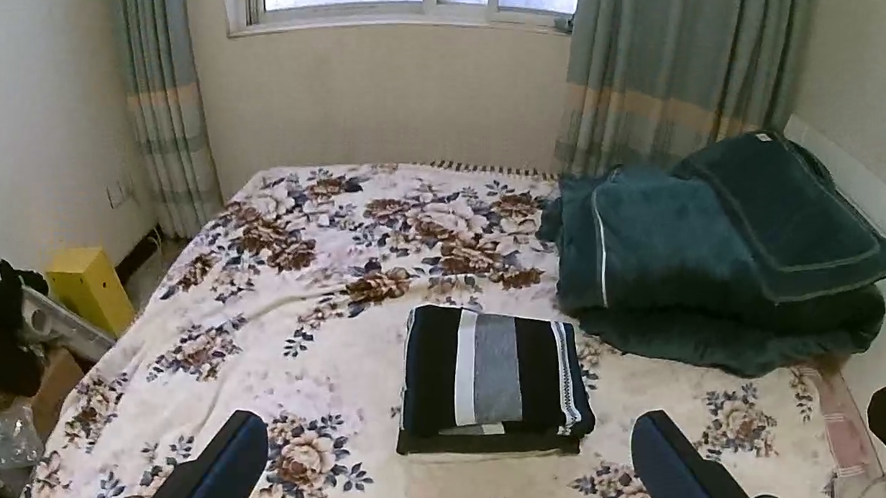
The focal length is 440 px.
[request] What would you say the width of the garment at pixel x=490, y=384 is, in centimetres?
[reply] approximately 24.7cm
